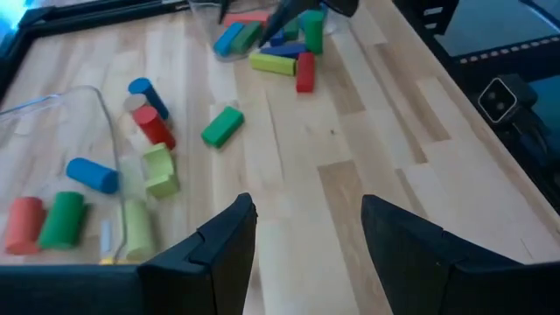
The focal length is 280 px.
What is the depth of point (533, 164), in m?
0.324
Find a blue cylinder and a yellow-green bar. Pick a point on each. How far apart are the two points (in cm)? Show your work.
Blue cylinder: at (90, 173), depth ≈ 34.2 cm
Yellow-green bar: at (267, 62), depth ≈ 44.3 cm
Offset in the image plane ≈ 27.0 cm
Depth offset = 44.3 − 34.2 = 10.1 cm
Distance = √(offset in the image plane² + depth offset²) = √(27.0² + 10.1²) = 28.8 cm
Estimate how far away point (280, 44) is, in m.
0.478
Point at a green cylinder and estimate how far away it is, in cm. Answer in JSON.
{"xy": [141, 248], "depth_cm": 29.0}
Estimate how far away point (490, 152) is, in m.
0.341
